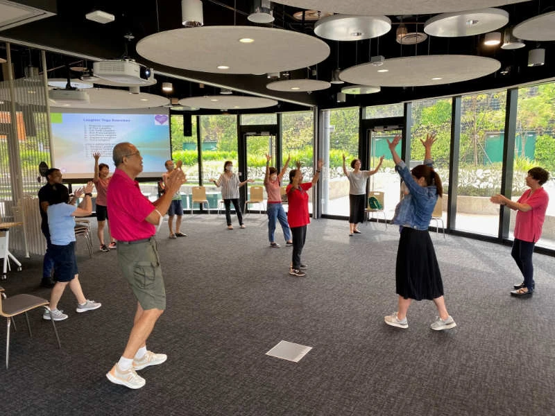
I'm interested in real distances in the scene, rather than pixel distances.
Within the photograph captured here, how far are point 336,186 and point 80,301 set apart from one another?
8.76 metres

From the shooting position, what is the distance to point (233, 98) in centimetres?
930

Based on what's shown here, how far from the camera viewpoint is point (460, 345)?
388cm

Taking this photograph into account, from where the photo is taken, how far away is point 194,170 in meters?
13.5

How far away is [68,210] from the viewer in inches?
175

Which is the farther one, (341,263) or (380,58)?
(341,263)

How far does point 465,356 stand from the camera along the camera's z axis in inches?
144

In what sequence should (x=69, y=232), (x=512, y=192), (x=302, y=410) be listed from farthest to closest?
(x=512, y=192)
(x=69, y=232)
(x=302, y=410)

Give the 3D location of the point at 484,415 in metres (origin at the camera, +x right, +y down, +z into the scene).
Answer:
(1.45, 1.46, 2.82)

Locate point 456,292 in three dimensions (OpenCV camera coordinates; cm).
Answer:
(240, 114, 538)

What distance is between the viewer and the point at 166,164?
29.7ft

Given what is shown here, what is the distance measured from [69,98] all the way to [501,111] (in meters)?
8.70

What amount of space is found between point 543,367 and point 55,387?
4.08 meters

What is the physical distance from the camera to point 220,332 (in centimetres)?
422

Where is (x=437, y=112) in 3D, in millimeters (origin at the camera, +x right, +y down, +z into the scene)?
(3878, -2313, 9734)

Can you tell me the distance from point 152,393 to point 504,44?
20.3 ft

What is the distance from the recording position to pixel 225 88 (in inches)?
340

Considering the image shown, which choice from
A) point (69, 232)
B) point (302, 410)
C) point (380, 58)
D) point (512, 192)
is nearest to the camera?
point (302, 410)

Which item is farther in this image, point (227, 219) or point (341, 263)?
point (227, 219)

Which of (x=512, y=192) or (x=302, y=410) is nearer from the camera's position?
(x=302, y=410)

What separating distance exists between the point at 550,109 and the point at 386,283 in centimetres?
491

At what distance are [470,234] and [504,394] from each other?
6664 mm

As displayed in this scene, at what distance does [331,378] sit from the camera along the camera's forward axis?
10.9 ft
